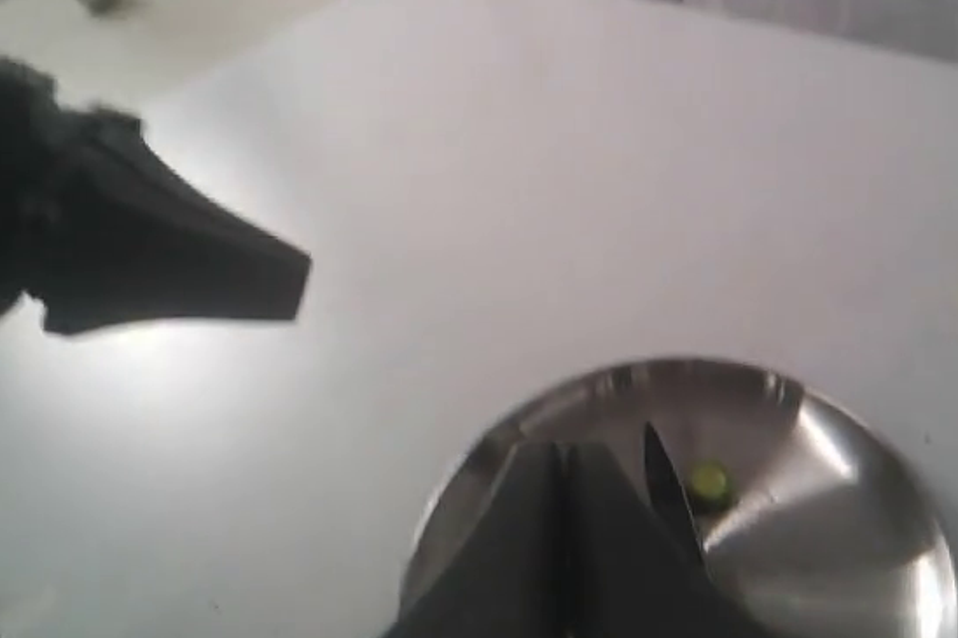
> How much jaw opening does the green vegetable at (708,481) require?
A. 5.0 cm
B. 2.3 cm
B
